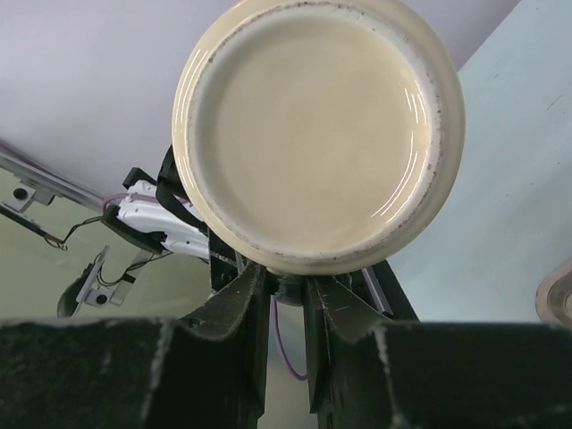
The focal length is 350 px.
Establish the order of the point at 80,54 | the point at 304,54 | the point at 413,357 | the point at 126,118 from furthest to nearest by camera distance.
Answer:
the point at 126,118
the point at 80,54
the point at 304,54
the point at 413,357

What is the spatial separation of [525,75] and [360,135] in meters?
0.563

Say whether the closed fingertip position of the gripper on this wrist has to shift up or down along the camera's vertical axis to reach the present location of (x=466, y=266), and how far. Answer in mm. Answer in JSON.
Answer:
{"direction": "down", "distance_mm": 46}

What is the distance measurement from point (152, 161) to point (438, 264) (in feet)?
1.904

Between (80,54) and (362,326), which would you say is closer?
(362,326)

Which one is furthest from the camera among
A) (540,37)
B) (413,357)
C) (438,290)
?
(540,37)

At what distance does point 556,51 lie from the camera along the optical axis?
19.11 inches

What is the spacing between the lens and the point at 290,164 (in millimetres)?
98

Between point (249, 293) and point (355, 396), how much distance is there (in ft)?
0.164

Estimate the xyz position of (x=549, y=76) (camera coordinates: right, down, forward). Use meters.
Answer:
(0.357, -0.194, 0.475)

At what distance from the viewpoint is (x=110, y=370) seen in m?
0.031

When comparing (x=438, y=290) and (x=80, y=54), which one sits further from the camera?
(x=80, y=54)

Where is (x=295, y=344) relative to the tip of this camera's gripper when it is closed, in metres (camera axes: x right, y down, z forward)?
(0.012, 0.231, 0.529)

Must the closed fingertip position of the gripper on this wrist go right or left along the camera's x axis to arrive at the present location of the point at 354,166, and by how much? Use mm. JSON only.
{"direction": "right", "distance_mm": 19}

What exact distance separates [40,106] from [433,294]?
2.477ft

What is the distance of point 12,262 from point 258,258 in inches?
47.74

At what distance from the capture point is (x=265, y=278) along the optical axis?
11.2 cm

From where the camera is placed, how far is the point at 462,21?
2.162ft

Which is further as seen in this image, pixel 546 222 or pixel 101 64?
pixel 101 64

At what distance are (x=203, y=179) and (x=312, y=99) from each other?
0.123ft

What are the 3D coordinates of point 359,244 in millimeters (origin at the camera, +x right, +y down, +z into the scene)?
(20, 8, 100)

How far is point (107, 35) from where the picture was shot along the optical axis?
597mm

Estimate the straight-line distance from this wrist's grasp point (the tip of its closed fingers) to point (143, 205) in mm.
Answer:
378

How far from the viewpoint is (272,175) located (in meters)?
0.099

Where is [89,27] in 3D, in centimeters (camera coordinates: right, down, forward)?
(-34.1, -32.4, 58.8)

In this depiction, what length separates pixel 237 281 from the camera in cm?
10.5

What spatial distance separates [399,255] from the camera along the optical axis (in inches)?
21.85
